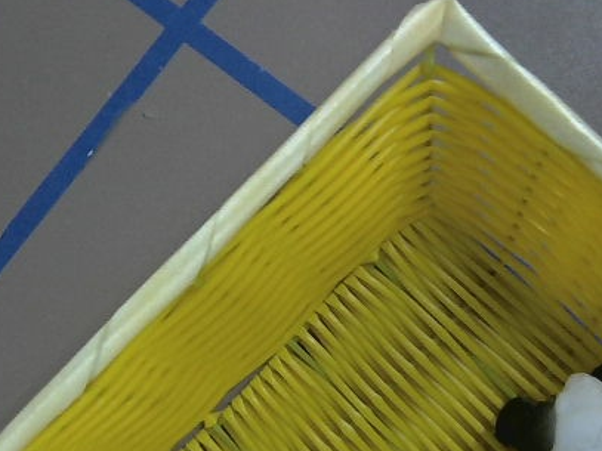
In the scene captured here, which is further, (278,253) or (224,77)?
(224,77)

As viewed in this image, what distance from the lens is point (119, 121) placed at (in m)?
0.27

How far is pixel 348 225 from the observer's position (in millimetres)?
232

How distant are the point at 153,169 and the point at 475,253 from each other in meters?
0.13

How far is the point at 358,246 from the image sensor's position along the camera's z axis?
9.62 inches

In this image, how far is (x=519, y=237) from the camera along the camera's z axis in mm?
239

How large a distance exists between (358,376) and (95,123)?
0.14m

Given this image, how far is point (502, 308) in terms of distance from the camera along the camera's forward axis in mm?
252

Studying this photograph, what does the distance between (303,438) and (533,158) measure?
0.407 ft

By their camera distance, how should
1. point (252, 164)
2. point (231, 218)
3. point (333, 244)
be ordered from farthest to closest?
1. point (252, 164)
2. point (333, 244)
3. point (231, 218)

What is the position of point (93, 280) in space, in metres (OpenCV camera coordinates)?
(-0.083, 0.022, 0.266)

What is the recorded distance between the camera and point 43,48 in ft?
0.92

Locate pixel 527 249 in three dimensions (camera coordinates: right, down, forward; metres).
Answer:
(0.077, 0.008, 0.241)

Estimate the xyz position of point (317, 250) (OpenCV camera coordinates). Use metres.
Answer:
(0.005, 0.009, 0.231)

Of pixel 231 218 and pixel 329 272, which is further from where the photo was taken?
pixel 329 272

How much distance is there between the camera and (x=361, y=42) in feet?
0.90

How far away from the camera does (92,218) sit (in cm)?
26.9

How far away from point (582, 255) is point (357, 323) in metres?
0.08

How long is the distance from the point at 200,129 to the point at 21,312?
103 millimetres

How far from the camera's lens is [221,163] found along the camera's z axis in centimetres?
27.0

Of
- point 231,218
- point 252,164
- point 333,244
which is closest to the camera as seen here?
point 231,218
